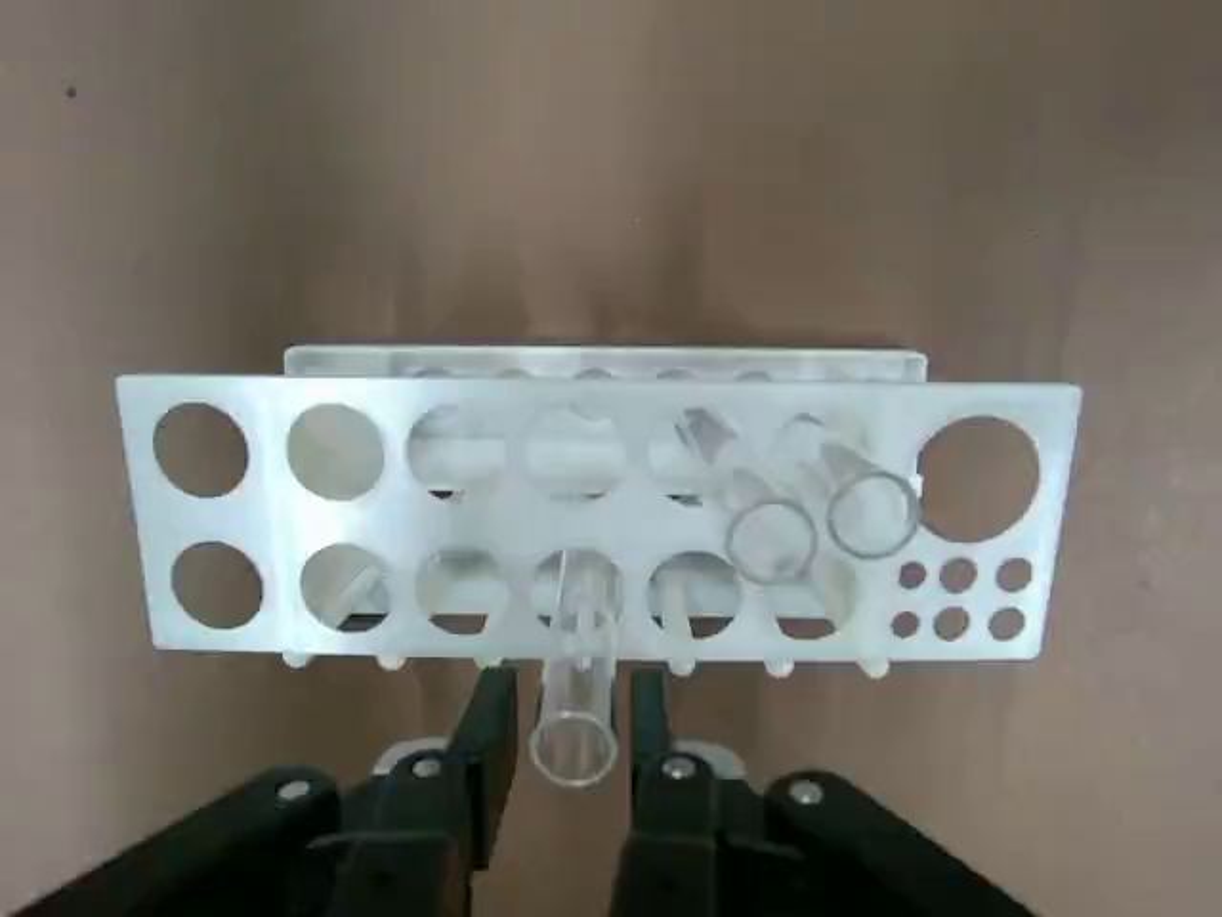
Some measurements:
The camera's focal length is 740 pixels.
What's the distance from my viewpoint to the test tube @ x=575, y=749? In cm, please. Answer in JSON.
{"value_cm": 13.1}
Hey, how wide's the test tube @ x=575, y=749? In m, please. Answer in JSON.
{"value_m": 0.015}
